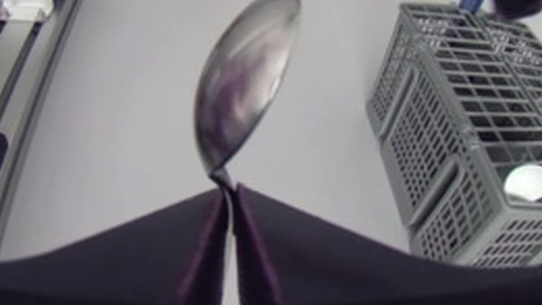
Need depth of the spot at pixel [28, 121] from the camera. (in millimeters) Leave out the unit.
352
Tell me how far into the scene the spot at pixel [38, 206] sits, measured from the camera. (in millimeters) Leave out the unit.
326
Which one is deeper in the image, the spot at pixel [385, 196] or the spot at pixel [381, 25]?
spot at pixel [381, 25]
In three-dimensional space, how far apart are the spot at pixel [28, 121] and the spot at pixel [48, 167], in millimeters? Leave out the unit.
43
